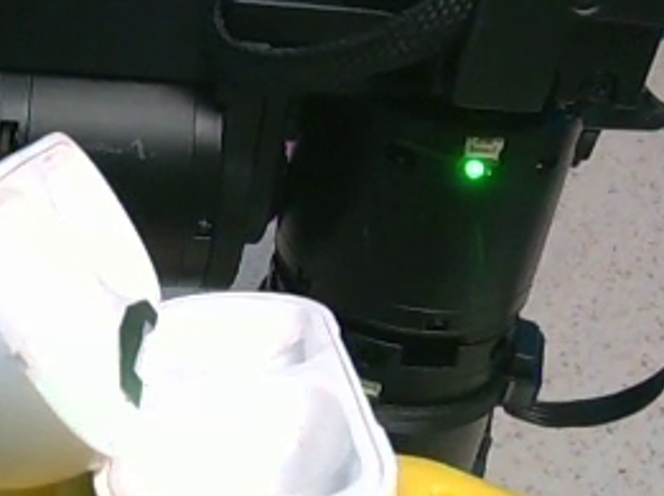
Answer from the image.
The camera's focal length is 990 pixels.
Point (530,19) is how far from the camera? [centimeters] 14.8 centimeters
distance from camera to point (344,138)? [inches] 7.3 inches
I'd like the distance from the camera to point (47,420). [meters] 0.064 meters
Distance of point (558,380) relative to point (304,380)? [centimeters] 37.3 centimeters
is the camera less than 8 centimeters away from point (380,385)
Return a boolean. False
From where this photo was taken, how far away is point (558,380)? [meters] 0.437 meters
